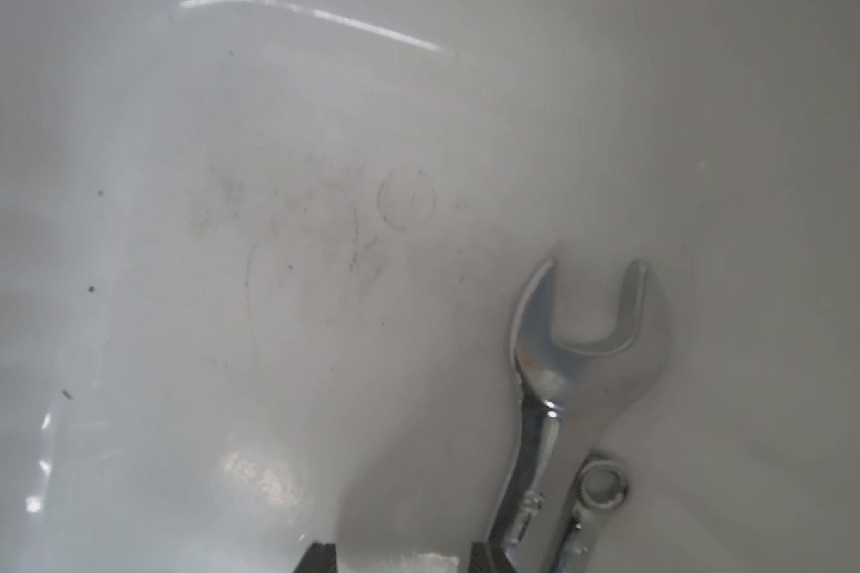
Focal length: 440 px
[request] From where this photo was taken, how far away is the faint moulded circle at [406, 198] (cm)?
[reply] ~8.9 cm
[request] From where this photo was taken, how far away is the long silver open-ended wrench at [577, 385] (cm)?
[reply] ~9.8 cm
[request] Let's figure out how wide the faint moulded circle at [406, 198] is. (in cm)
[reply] ~1.2 cm
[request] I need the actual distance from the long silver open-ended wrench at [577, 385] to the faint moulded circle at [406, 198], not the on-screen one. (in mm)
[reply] ~54 mm
